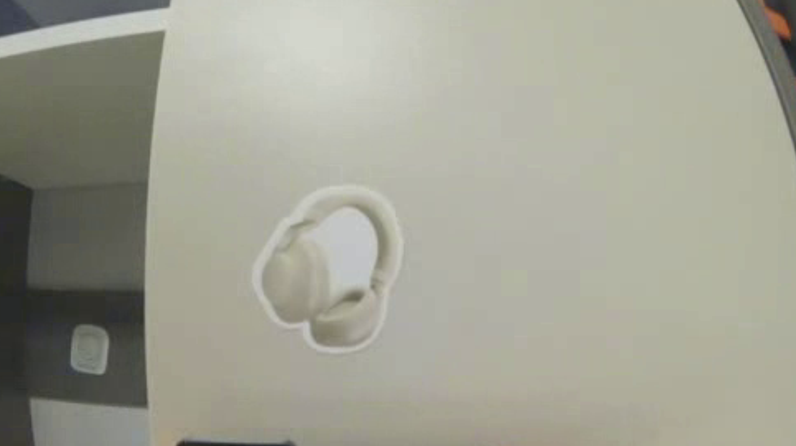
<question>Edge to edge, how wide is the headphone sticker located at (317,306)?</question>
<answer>My estimate is 4.2 cm.</answer>
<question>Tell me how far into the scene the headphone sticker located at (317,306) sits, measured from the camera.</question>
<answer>I'd say 15.3 cm.</answer>
